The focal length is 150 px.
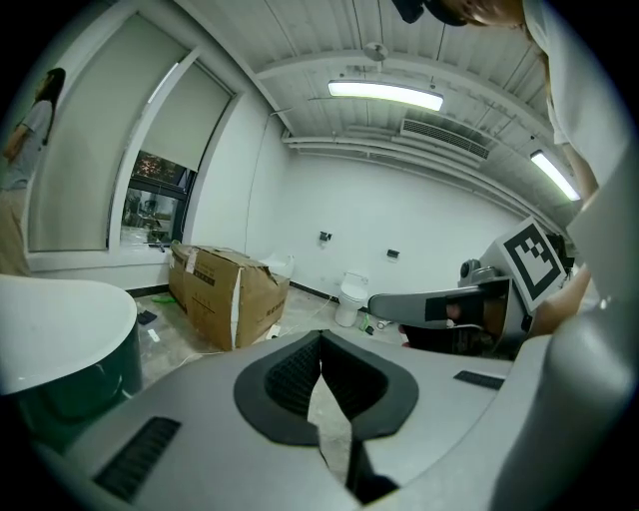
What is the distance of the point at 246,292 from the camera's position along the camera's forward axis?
2.941 feet

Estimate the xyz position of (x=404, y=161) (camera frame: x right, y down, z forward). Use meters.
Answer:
(1.458, -1.616, 2.098)

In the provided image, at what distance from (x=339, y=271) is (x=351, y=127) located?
2403 millimetres

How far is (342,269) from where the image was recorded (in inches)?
97.62

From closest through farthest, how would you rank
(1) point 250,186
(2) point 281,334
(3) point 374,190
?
(2) point 281,334
(1) point 250,186
(3) point 374,190

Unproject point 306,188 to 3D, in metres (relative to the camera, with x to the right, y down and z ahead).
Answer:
(-0.229, -1.249, 2.604)

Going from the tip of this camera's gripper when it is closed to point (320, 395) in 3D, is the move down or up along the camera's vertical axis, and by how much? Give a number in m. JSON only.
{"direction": "down", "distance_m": 0.856}

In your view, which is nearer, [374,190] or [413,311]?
[413,311]

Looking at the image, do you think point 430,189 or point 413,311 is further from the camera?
point 430,189

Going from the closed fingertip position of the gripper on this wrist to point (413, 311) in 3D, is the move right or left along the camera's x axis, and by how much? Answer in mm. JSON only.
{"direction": "right", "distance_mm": 76}

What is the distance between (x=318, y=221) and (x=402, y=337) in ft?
7.257

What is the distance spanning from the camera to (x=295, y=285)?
270.0 cm

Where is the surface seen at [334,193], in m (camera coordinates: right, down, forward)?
(0.282, -1.092, 2.469)

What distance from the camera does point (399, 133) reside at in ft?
5.187

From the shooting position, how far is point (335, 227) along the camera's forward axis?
8.145ft

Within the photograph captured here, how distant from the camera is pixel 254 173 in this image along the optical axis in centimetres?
199.0

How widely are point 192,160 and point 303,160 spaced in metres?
1.941

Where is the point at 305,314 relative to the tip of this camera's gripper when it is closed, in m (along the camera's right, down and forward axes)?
(-0.179, 0.687, 1.719)

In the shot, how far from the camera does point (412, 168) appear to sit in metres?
2.074

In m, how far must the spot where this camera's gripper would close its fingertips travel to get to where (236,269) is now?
0.871

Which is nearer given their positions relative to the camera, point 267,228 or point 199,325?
point 199,325

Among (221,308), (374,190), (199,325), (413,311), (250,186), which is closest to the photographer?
(413,311)

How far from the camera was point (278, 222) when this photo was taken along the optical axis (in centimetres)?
277.1

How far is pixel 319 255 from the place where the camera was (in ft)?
8.458

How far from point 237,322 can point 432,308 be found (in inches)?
42.48

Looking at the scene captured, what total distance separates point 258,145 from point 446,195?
3088mm

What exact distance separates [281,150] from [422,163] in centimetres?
236.9
